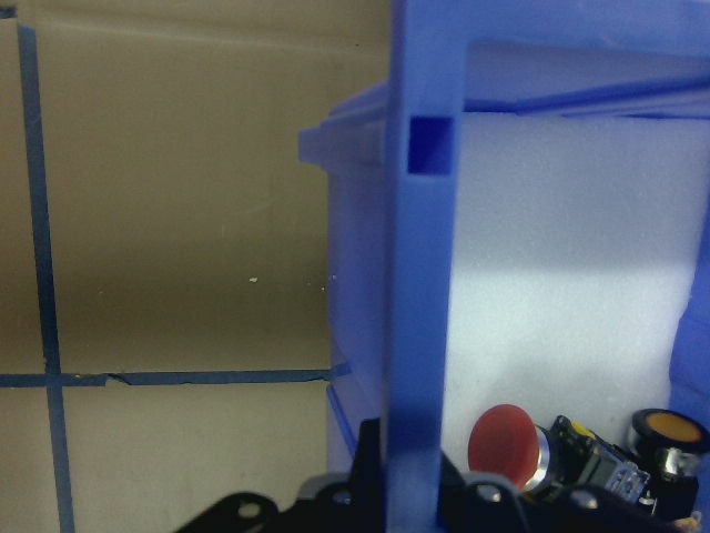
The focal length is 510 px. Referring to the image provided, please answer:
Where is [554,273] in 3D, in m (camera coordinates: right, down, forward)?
(0.086, 0.004, 0.227)

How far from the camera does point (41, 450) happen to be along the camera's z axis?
1.202 ft

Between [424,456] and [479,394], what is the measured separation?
13.2 cm

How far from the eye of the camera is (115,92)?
32.3 centimetres

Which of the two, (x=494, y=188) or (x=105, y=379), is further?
(x=105, y=379)

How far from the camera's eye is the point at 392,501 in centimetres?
10.8

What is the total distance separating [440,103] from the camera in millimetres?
93

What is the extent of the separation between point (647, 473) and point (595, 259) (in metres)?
0.095

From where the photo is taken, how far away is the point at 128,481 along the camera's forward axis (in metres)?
0.383

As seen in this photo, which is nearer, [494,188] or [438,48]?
[438,48]

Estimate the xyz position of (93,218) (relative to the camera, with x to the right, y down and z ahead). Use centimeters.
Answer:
(-17.5, -3.1, 33.7)

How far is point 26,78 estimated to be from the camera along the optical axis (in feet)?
1.024

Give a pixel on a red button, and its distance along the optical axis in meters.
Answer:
(504, 440), 0.219 meters

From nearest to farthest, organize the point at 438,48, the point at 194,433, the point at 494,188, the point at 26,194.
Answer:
the point at 438,48 < the point at 494,188 < the point at 26,194 < the point at 194,433

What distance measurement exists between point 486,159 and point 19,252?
0.303 meters

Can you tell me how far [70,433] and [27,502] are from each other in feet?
0.212

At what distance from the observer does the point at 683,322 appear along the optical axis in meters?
0.245

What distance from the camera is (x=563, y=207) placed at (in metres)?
0.220
